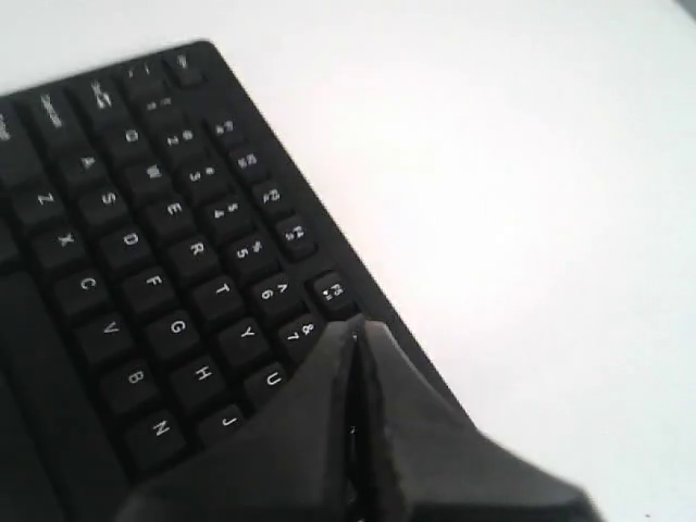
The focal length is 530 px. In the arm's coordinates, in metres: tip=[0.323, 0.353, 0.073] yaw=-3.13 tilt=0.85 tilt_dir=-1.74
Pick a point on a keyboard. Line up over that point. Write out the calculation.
Keyboard: pixel (177, 269)
Going straight down, the gripper lands at: (294, 441)
Error right in the image ≈ -0.049 m
Error up in the image ≈ 0.054 m
Image right, in the arm's axes = (cos(yaw), sin(yaw)) = (cos(-3.13), sin(-3.13)) = (-1.000, -0.012)
Image up, in the arm's axes = (-sin(yaw), cos(yaw)) = (0.012, -1.000)
Move = error right × image right + error up × image up = -0.049 × (-1.000, -0.012) + 0.054 × (0.012, -1.000) = (0.050, -0.053) m
Target = tip + move = (0.323, 0.353) + (0.050, -0.053) = (0.373, 0.300) m
Length of the move = √(0.050² + (-0.053)²) = 0.073 m
Lined up already (within 0.02 m)? 0.073 ≥ 0.02, so no
